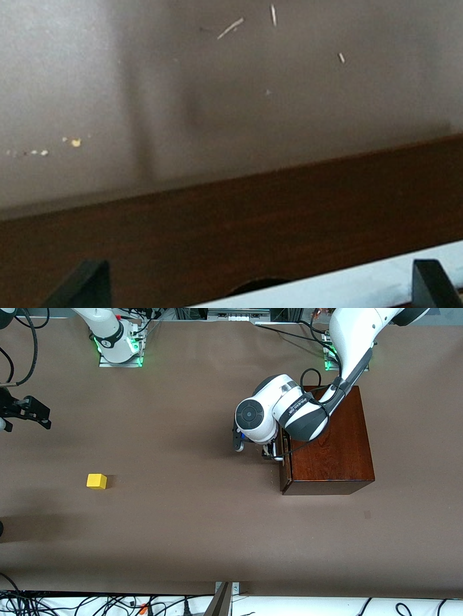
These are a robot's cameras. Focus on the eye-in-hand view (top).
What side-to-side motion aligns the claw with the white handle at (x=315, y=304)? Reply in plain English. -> Taken left-right from the claw, the white handle at (x=315, y=304) is located 0.7in to the right.
